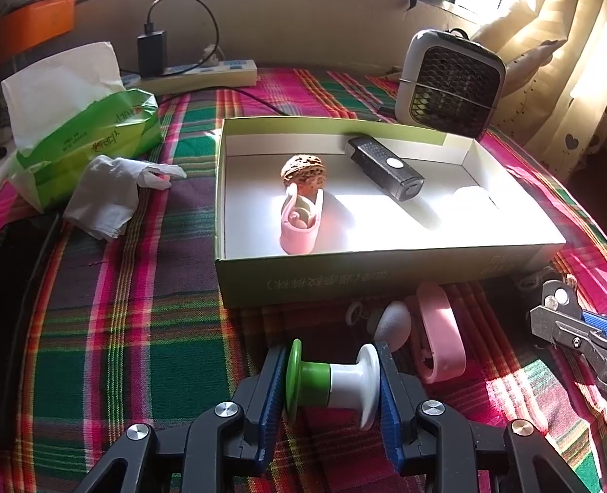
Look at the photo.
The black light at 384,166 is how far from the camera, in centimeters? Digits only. 21.2
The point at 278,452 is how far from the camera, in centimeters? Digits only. 10.1
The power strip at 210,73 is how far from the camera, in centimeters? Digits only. 35.2
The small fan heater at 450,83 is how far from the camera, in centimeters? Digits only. 26.9
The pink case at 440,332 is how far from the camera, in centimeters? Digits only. 12.2
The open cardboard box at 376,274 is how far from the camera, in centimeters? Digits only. 14.1
